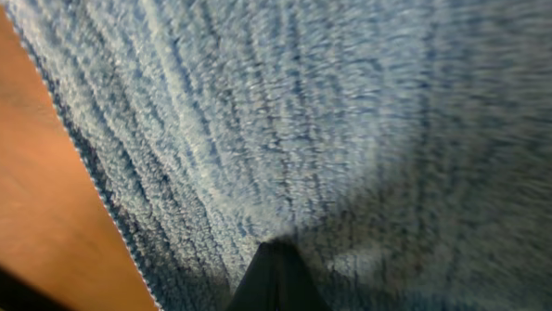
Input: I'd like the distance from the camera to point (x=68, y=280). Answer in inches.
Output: I'd estimate 7.2 inches.
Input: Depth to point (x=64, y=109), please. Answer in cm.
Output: I'd say 7.7 centimetres.
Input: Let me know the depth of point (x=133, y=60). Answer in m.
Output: It's 0.065 metres away.
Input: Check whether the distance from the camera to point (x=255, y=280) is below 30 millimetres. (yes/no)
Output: no
